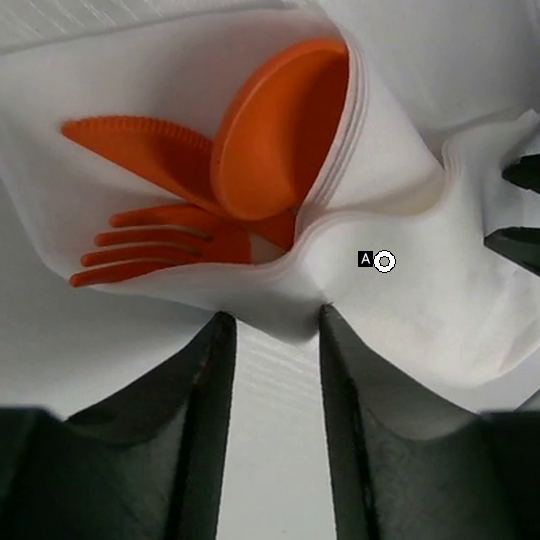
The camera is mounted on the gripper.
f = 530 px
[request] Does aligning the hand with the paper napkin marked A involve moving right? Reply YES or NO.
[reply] YES
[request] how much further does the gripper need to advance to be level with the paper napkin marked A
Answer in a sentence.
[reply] In the gripper's forward direction, the gap from the tips to the paper napkin marked A measures 1.8 cm.
